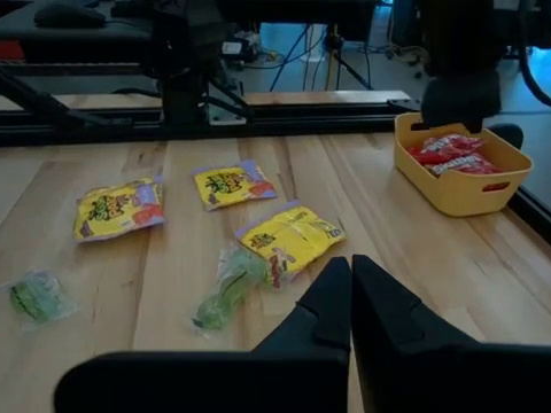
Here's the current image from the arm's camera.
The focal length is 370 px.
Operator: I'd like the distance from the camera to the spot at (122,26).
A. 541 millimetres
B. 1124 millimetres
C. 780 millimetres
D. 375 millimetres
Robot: C.
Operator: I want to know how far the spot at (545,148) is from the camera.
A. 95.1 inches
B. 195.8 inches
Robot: A.
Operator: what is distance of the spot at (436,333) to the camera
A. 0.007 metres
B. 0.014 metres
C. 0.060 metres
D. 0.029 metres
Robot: C.
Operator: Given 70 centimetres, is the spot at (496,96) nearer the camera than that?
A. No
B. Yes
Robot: B.
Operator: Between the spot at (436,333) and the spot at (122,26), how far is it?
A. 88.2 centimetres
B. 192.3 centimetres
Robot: A.
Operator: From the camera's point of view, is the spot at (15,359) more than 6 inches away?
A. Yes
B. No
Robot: A.
